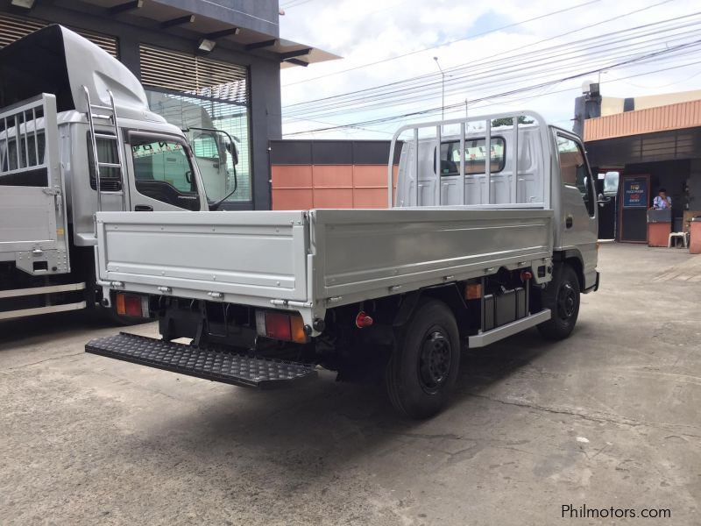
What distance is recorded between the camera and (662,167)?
20.3 m

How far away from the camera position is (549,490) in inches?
126

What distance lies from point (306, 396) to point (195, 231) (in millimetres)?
1920

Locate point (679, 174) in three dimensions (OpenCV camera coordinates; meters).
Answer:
(11.63, -3.11, 19.94)

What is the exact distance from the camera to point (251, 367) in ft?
11.4

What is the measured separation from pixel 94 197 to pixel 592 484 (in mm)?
6465

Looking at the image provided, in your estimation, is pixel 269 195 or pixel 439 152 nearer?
pixel 439 152

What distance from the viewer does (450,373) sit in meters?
4.45

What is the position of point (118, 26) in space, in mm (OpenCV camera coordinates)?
(-5098, -5194, 12406)

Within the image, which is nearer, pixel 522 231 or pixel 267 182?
pixel 522 231

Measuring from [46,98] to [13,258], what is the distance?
74.6 inches

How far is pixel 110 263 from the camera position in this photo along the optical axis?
14.5 feet

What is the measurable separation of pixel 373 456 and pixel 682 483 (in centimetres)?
182

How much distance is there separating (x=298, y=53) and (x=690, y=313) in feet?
39.9

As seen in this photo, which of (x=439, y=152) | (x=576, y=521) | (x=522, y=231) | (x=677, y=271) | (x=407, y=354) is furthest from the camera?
(x=677, y=271)

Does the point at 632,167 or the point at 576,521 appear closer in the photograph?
the point at 576,521

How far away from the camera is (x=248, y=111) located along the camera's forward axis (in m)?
15.8

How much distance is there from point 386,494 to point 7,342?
5.98 meters

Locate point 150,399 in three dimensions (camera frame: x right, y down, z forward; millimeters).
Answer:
(-1742, 1185, 4906)

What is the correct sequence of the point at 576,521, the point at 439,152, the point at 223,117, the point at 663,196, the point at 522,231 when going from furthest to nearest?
the point at 663,196 → the point at 223,117 → the point at 439,152 → the point at 522,231 → the point at 576,521

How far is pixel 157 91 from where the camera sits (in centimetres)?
1348

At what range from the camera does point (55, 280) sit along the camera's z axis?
7121 millimetres

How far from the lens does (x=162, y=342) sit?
13.9 feet
